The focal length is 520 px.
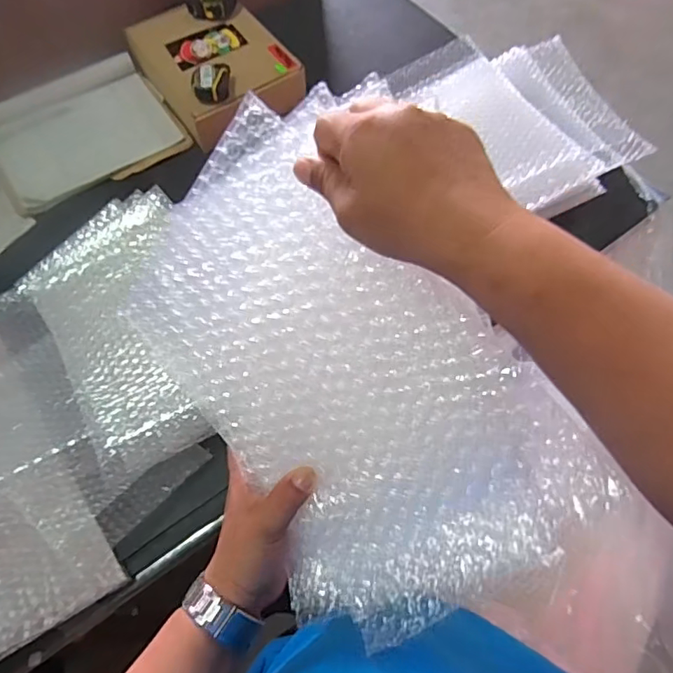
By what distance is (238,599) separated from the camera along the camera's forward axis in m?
0.342

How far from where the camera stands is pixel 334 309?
32.6 centimetres

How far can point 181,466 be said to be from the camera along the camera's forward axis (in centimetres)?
66.0

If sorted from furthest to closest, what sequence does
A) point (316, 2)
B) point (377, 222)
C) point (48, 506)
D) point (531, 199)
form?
point (316, 2)
point (531, 199)
point (48, 506)
point (377, 222)

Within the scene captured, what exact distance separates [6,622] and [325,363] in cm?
49.3

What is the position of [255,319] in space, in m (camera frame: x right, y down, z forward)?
(-0.054, -0.011, 0.351)

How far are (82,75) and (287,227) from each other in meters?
0.816

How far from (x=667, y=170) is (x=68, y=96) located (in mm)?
1708

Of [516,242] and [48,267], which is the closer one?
[516,242]

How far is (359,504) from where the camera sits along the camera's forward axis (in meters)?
0.336

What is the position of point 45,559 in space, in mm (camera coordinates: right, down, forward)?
(-326, 251, 593)

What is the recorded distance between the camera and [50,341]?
710mm

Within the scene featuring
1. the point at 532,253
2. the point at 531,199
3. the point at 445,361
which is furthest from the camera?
the point at 531,199

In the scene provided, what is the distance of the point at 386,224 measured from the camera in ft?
0.837

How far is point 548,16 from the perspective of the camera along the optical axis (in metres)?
2.158

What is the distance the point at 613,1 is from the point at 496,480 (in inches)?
103.72

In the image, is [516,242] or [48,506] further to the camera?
[48,506]

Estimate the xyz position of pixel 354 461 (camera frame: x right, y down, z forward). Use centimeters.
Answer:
(1.2, 8.1, 33.7)

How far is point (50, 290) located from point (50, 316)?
3.4 cm

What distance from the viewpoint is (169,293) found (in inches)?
14.47

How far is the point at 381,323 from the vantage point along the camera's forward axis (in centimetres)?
31.7

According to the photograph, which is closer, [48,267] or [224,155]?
[224,155]

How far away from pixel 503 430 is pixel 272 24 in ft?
3.419
